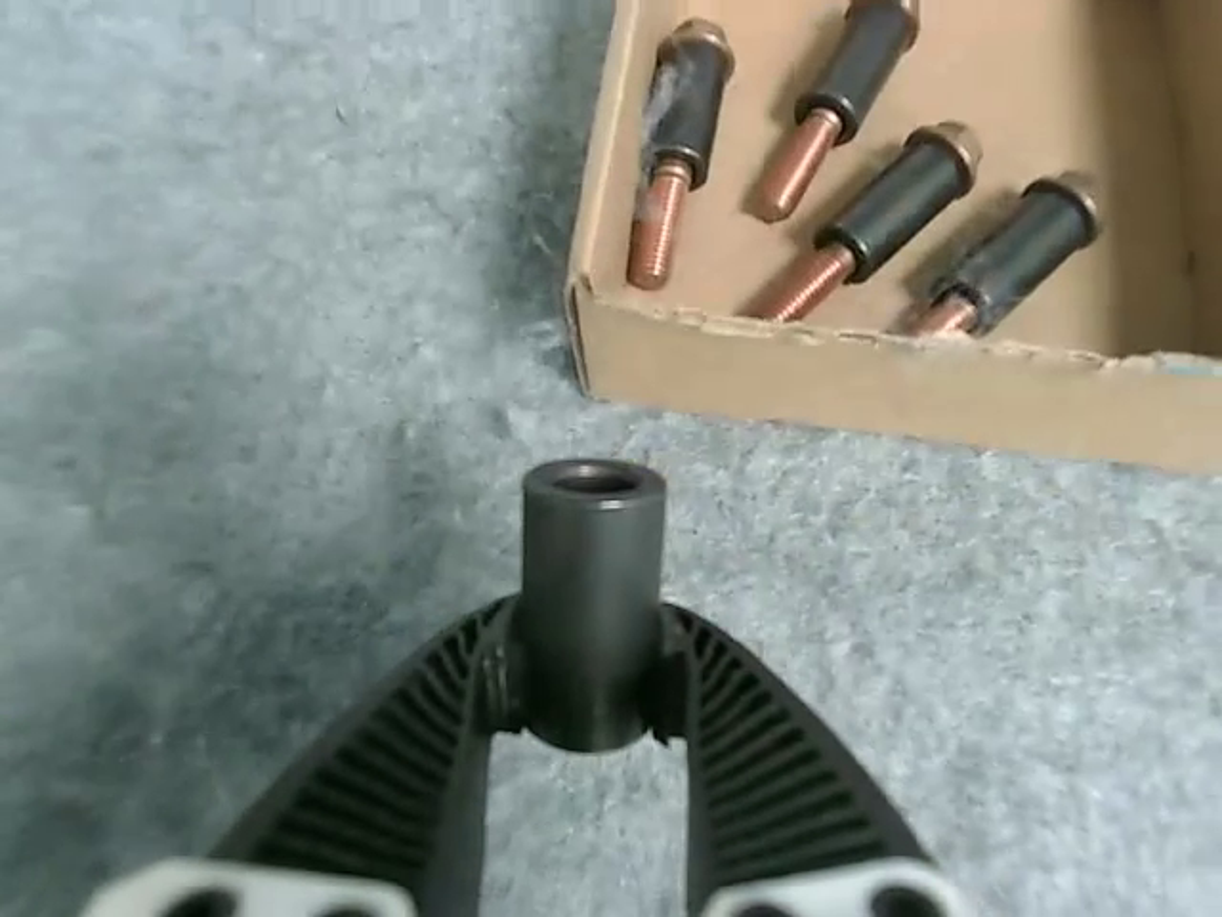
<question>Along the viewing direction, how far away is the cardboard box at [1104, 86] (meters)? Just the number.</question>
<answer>0.237</answer>
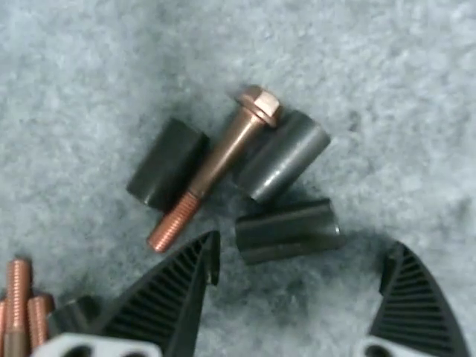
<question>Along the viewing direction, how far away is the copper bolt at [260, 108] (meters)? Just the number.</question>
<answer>0.118</answer>
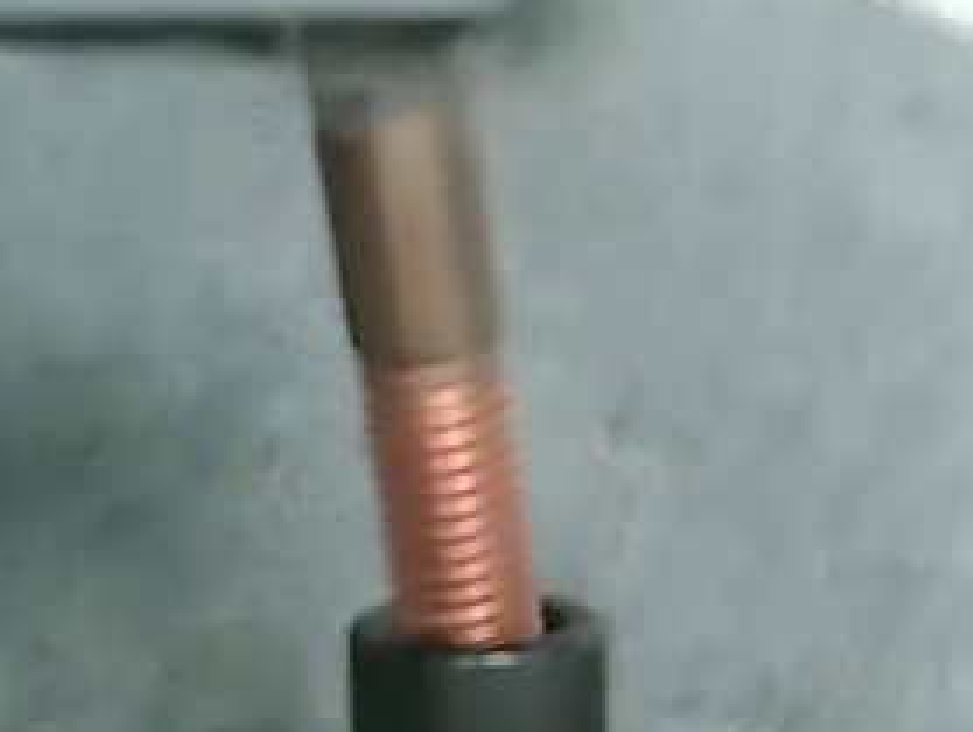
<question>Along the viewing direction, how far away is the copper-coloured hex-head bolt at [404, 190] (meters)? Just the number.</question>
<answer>0.103</answer>
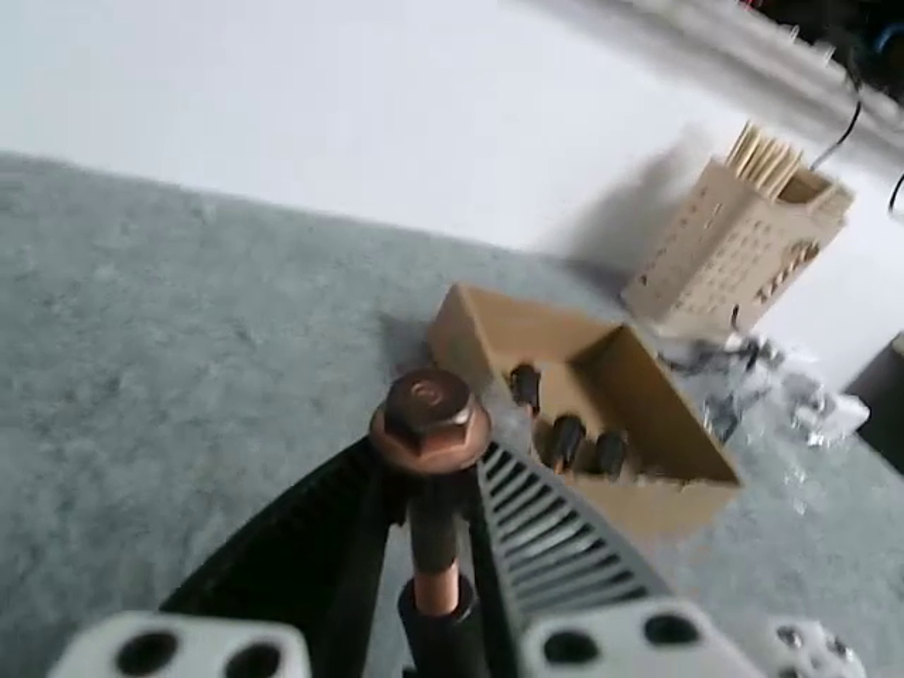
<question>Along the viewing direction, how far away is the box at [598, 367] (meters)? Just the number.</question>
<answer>0.468</answer>
